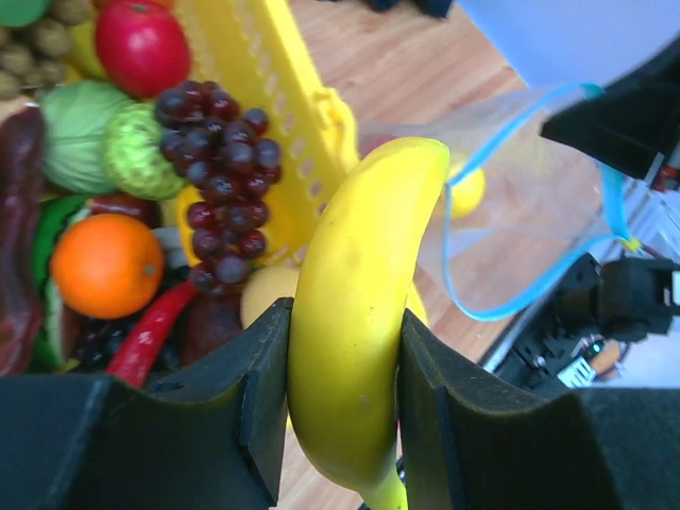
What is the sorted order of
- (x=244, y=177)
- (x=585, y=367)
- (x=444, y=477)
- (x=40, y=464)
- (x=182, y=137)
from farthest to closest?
(x=585, y=367), (x=182, y=137), (x=244, y=177), (x=444, y=477), (x=40, y=464)

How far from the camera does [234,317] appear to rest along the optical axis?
0.31m

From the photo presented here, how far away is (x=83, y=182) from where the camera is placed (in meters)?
0.35

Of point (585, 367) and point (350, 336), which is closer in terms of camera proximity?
point (350, 336)

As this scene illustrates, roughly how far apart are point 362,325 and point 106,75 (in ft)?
1.24

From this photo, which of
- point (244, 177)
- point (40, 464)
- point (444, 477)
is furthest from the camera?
point (244, 177)

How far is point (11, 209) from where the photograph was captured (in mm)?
287

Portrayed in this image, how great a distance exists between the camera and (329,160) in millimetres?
244

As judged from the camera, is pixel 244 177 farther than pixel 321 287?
Yes

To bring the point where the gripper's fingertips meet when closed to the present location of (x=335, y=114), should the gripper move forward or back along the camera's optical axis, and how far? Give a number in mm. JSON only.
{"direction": "forward", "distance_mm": 88}

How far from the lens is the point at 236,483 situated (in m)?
0.07

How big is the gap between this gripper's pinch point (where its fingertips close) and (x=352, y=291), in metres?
0.03

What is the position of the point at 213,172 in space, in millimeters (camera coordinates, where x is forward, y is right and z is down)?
(260, -84, -54)

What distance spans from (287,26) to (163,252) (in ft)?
0.66

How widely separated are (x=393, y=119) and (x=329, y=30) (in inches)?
5.93

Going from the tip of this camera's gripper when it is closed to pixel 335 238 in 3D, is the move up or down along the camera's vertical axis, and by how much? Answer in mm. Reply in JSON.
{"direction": "up", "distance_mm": 25}

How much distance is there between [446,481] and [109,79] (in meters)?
0.42

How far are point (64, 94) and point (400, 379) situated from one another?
1.221ft

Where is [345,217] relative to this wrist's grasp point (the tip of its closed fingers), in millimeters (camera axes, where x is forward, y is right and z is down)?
(-22, 1, -31)

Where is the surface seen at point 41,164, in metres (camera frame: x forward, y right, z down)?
(0.315, -0.235, -0.073)

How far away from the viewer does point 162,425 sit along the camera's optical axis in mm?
47

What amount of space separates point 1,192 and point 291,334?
0.29 m

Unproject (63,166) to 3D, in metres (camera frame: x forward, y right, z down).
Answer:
(0.342, -0.236, -0.077)

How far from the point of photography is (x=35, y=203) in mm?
301

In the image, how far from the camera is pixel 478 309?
1.716 ft

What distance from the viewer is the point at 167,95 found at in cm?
26.9
